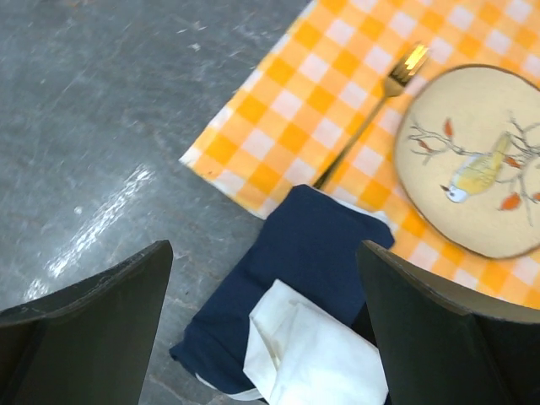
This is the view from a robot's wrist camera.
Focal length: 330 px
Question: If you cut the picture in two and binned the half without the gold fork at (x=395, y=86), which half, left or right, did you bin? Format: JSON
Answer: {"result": "left"}

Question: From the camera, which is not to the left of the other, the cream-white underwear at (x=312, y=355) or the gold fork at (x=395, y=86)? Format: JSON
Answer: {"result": "the gold fork"}

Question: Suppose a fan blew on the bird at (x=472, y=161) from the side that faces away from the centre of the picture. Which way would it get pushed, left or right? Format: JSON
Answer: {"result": "left"}

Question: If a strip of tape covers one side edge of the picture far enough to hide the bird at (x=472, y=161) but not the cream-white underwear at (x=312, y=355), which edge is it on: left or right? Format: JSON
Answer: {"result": "right"}

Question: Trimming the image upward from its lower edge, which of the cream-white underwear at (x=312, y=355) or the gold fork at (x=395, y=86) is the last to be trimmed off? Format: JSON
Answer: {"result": "the gold fork"}

